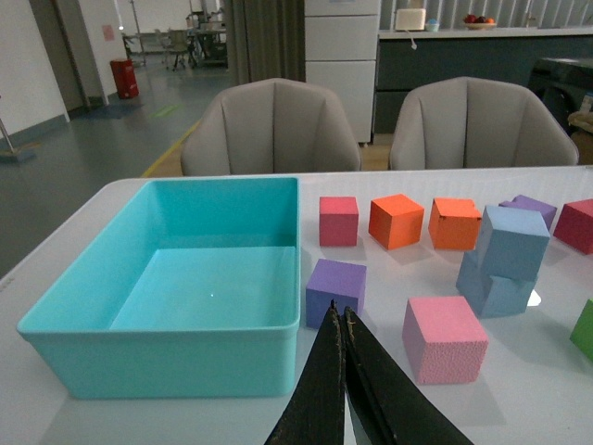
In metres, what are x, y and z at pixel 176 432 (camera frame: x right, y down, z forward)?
(-0.109, 0.185, 0.332)

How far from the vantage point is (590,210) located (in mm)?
547

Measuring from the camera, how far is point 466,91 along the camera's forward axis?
100.4 centimetres

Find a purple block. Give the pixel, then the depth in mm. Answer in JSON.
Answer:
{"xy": [334, 290], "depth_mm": 398}

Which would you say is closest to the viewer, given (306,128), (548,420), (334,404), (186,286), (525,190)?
(334,404)

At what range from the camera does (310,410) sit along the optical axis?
0.064 meters

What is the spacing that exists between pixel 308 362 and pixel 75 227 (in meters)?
0.714

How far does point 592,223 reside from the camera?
533 mm

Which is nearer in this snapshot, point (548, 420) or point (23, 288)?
point (548, 420)

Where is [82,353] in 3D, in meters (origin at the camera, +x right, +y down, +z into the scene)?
(-0.182, 0.107, 0.312)

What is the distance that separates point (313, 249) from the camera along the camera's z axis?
58.1 cm

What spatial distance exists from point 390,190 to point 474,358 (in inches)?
18.31

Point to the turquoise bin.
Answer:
[158,352]

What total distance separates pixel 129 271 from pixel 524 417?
0.473 m

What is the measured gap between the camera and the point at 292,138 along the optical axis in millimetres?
1006

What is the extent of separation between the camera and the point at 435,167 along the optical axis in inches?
40.19

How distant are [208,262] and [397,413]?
511 millimetres

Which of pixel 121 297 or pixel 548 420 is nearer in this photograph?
pixel 548 420

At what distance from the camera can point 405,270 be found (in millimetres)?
532
